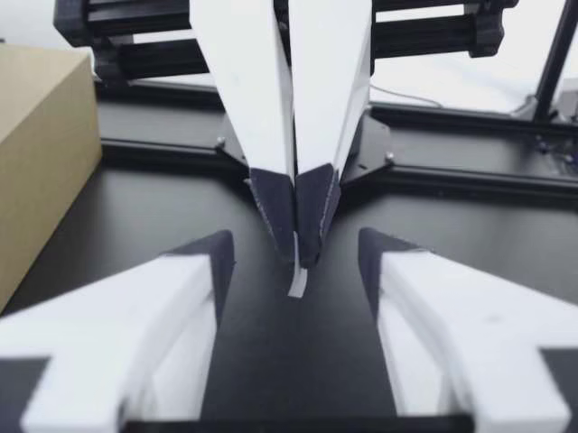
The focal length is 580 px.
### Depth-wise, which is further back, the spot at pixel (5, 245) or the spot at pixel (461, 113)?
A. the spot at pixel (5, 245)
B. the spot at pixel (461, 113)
B.

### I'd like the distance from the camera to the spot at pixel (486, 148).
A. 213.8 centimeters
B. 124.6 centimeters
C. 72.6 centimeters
C.

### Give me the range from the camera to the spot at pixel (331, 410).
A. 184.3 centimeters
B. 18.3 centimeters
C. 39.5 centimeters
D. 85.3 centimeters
C.

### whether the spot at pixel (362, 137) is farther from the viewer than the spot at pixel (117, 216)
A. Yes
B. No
A.

